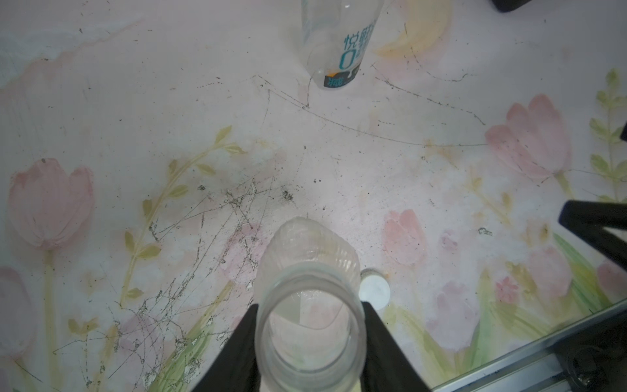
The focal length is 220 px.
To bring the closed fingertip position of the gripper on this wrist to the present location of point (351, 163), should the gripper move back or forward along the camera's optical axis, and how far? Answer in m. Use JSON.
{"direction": "forward", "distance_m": 0.189}

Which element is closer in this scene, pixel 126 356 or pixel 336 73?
pixel 336 73

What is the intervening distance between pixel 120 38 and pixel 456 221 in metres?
0.498

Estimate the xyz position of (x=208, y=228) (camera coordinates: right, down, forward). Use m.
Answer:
(-0.128, 0.045, 0.278)

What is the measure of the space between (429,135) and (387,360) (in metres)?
0.284

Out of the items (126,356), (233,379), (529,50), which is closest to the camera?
(233,379)

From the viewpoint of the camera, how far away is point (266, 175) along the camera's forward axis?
0.928 feet

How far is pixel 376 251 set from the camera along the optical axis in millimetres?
276

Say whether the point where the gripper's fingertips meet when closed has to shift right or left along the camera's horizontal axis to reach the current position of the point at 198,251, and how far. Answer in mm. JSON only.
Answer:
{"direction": "left", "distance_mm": 139}

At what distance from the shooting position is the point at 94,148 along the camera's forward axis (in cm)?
28.5

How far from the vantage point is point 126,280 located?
27.3 cm

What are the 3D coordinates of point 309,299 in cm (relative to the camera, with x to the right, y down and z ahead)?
(0.0, 3.5, 7.5)

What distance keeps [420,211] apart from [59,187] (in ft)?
1.520

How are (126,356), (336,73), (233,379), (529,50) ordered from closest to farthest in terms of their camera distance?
(233,379)
(336,73)
(126,356)
(529,50)

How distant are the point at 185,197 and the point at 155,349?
17.6 centimetres

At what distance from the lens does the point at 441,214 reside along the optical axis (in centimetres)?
28.0

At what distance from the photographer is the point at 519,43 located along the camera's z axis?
29.5 cm

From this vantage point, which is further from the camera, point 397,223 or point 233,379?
point 397,223

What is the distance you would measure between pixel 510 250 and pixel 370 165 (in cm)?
20.2

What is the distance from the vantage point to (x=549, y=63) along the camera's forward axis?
11.55 inches

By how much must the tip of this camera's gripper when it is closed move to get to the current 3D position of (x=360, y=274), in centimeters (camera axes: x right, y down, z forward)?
(6.4, 4.7, 17.9)

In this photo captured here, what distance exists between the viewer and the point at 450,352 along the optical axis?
0.268m

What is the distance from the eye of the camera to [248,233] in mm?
278

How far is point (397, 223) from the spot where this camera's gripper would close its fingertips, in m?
0.215

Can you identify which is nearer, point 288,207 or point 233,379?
point 233,379

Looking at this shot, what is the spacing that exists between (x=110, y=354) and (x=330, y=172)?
0.342 m

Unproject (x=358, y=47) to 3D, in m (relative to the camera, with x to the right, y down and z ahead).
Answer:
(0.048, -0.130, 0.213)
